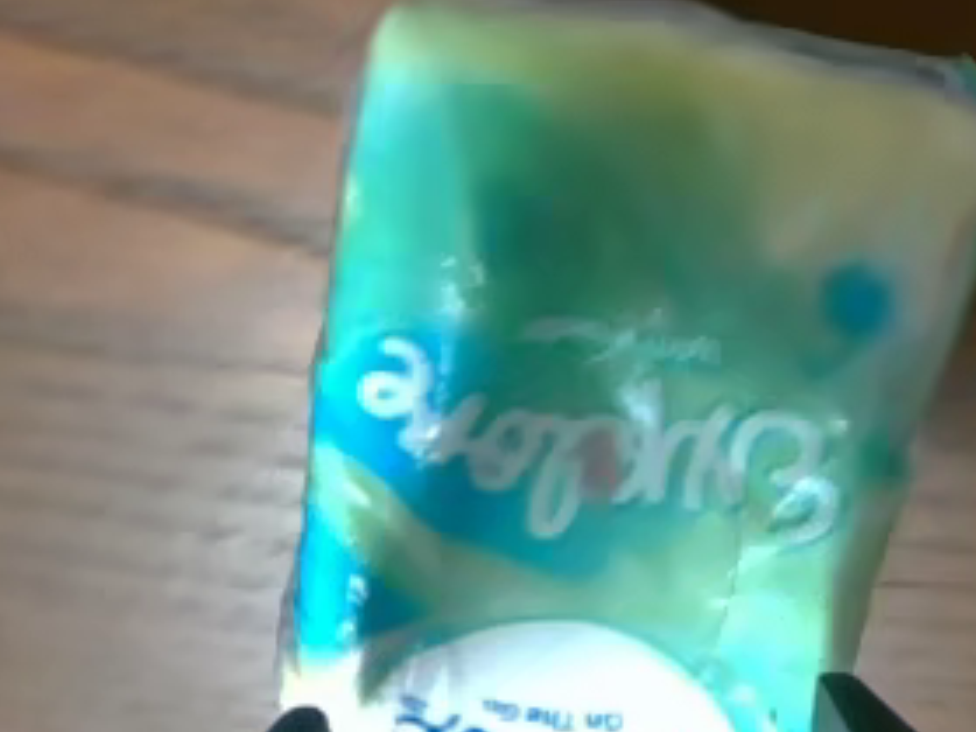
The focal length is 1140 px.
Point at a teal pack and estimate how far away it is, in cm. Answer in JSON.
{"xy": [673, 197], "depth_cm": 8.4}
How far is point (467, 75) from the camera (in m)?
0.08
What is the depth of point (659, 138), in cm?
8.3
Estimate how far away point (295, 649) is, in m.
0.10
